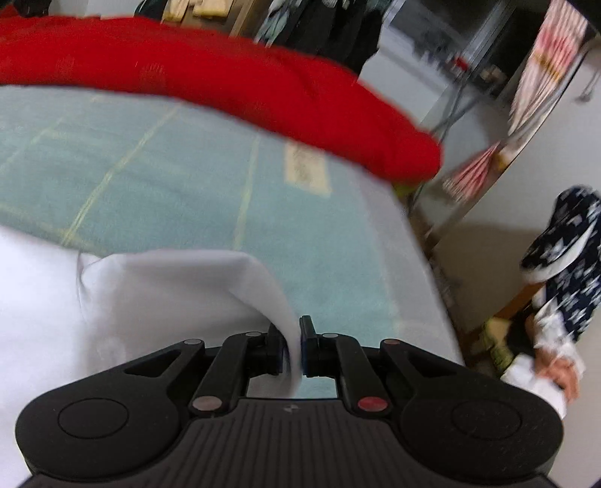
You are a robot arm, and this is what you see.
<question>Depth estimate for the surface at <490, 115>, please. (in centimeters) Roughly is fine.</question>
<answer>124</answer>
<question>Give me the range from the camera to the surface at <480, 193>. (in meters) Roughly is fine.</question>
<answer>1.23</answer>
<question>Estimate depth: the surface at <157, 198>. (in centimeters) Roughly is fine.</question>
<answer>26</answer>
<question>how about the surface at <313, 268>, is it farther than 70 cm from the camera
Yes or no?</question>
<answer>no</answer>
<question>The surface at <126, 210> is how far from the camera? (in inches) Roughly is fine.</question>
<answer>9</answer>
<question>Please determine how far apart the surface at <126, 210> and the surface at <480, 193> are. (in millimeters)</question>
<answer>1579</answer>
